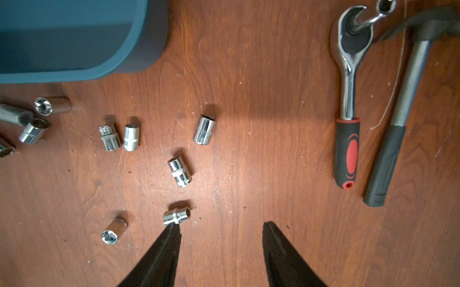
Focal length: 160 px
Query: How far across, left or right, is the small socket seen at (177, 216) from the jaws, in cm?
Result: Left 5.5 cm.
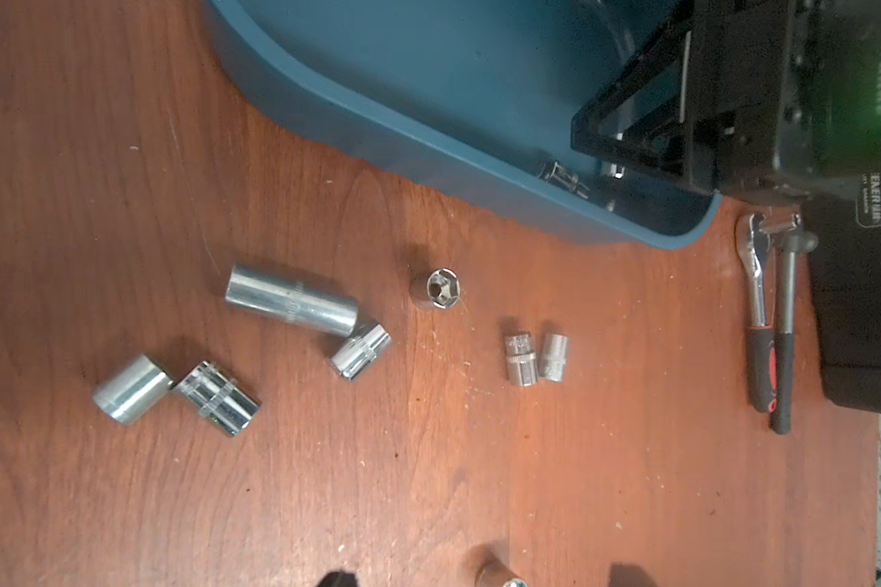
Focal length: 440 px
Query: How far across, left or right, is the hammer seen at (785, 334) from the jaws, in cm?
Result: Right 25.4 cm.
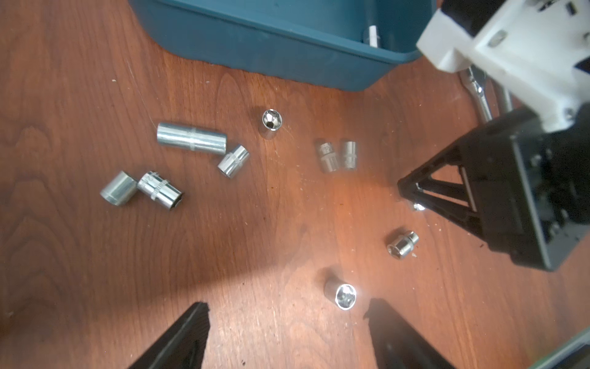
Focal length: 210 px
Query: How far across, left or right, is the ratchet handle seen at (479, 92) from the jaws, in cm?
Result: Right 24.1 cm.
